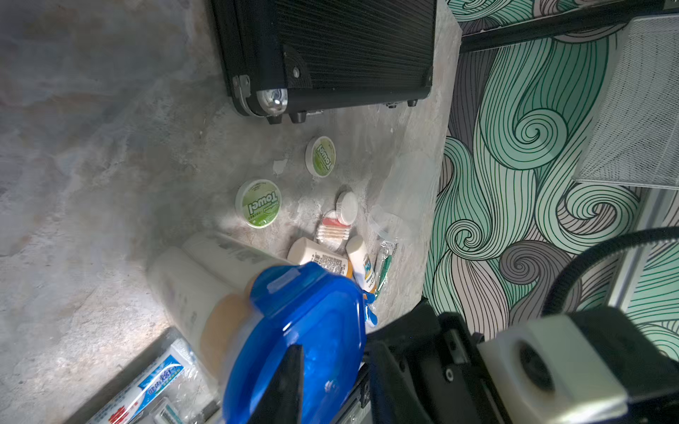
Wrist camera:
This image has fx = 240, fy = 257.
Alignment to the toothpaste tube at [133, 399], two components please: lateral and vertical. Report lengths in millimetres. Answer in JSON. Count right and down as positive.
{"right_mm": -150, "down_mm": 106}
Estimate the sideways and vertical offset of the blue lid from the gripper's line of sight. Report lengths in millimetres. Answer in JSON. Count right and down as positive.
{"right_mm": -11, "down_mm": -7}
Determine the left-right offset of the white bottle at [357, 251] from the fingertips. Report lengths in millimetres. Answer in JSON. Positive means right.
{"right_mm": 34}
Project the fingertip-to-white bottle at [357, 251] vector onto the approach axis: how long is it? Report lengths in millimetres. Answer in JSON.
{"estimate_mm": 236}
